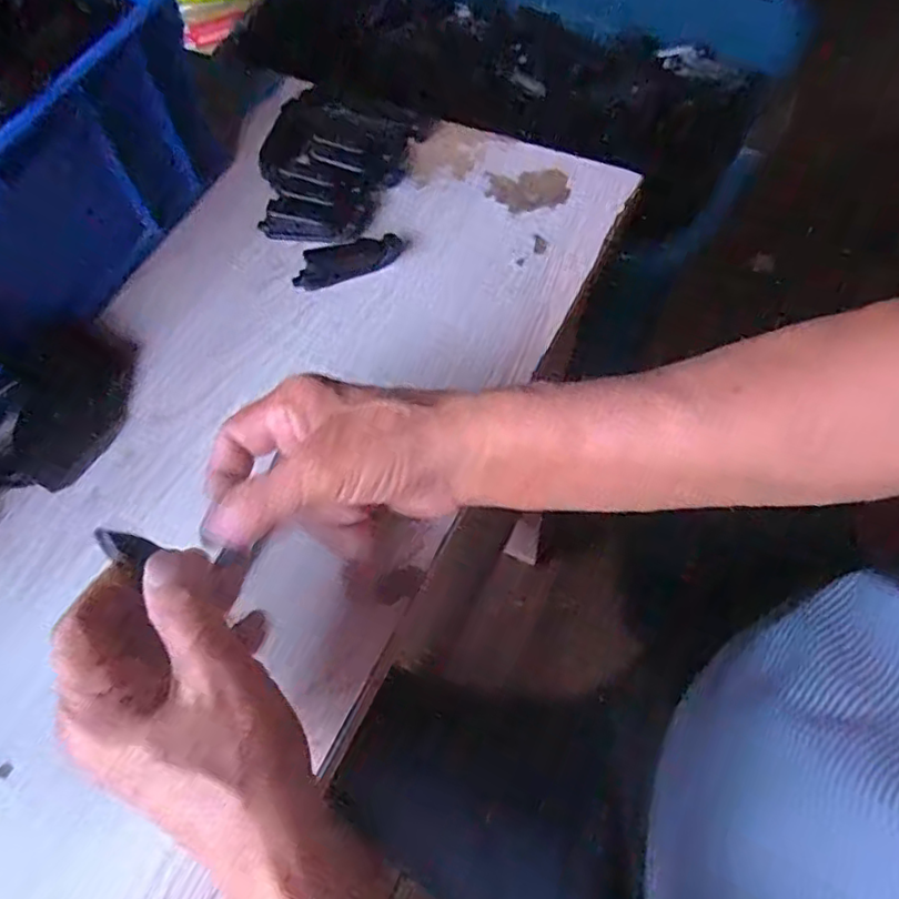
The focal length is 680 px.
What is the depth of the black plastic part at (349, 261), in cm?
46.3
